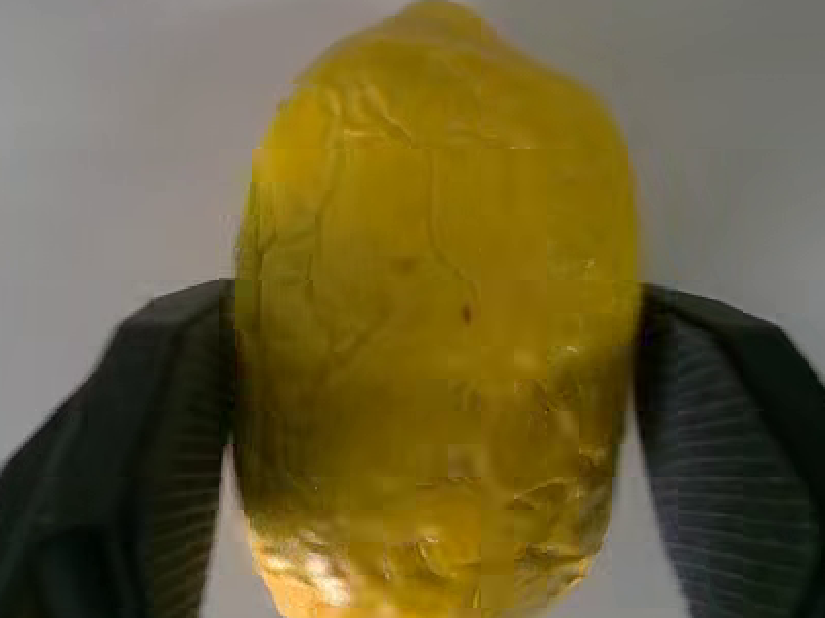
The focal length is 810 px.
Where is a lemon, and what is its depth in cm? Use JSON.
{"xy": [439, 293], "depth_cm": 7.5}
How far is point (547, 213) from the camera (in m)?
0.077
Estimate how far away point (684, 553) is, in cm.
8.3
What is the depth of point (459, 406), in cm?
7.6
